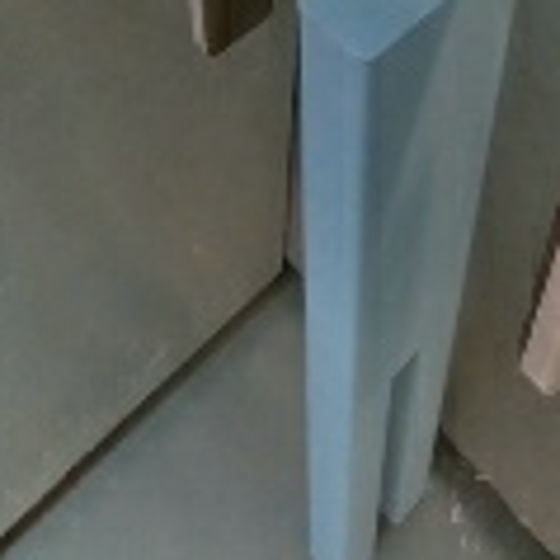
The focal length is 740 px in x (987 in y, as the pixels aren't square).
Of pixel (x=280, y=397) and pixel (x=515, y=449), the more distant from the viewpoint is pixel (x=280, y=397).
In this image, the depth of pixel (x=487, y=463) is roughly 22.6 centimetres.
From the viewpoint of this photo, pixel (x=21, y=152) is 23.0 centimetres away.
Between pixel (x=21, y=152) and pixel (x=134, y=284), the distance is 4.6 centimetres.
